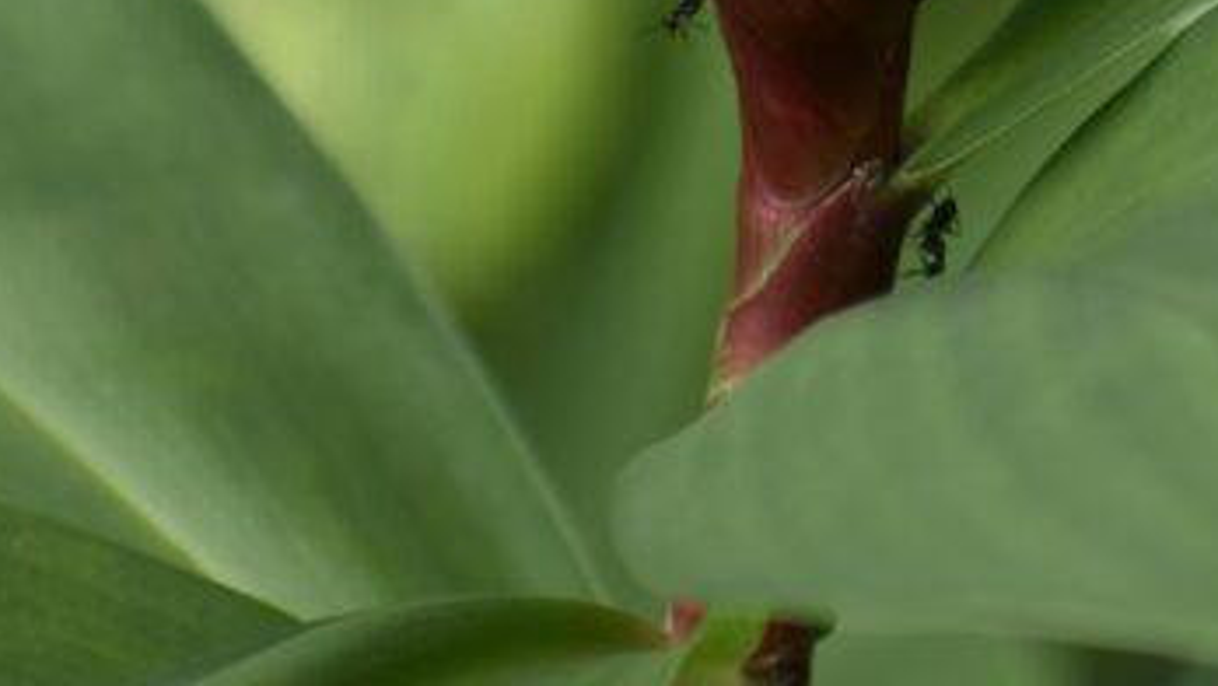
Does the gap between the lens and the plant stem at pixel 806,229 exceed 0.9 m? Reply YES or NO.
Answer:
NO
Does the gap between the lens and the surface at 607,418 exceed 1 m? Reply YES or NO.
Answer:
NO
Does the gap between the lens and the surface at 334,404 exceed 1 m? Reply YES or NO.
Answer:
NO
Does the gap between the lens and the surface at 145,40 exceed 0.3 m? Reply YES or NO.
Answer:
YES
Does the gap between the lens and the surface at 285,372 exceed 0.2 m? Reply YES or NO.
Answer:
YES
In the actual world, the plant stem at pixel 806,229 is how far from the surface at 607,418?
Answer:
roughly 25.0 cm
